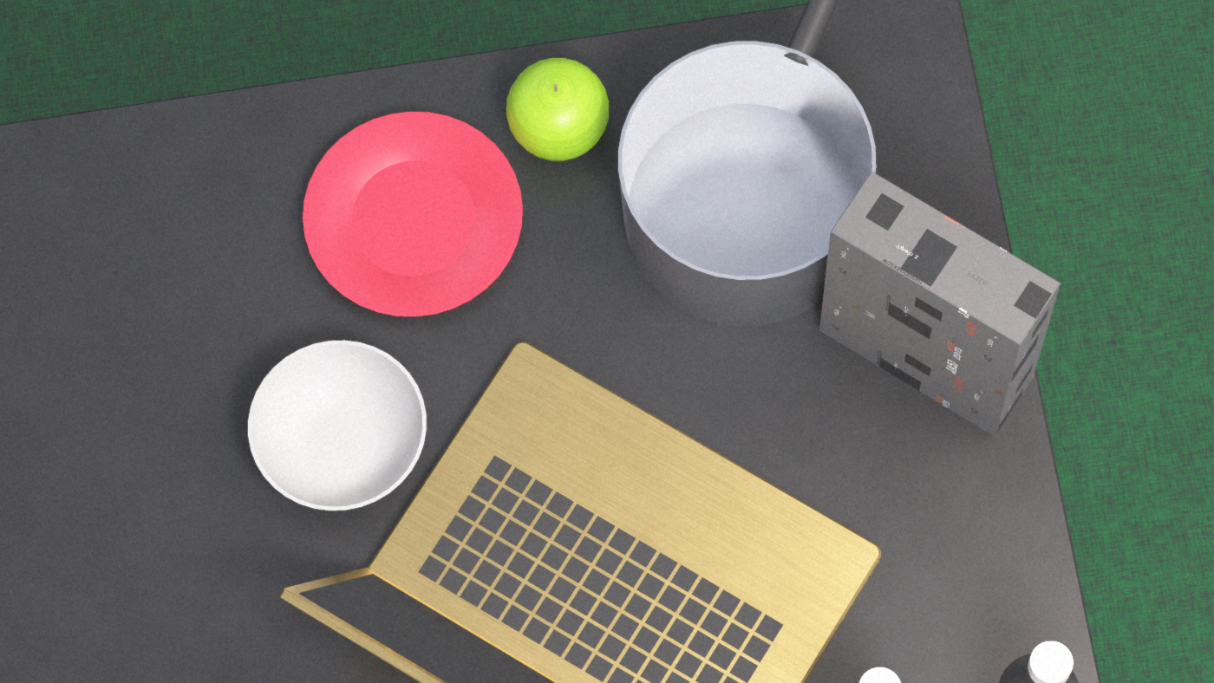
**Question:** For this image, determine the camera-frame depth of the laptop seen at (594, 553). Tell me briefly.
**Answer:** Estimated at 2.75 m.

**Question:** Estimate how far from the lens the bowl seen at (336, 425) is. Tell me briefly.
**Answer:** I'd estimate 2.80 m.

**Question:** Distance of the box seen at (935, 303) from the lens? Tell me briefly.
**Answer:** Around 2.61 m.

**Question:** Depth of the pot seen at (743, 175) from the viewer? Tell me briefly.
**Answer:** 2.86 m, roughly.

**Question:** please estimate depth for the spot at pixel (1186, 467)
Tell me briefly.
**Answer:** It's 3.59 m away.

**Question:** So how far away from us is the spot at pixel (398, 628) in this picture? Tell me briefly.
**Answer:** Roughly 2.61 m from the viewpoint.

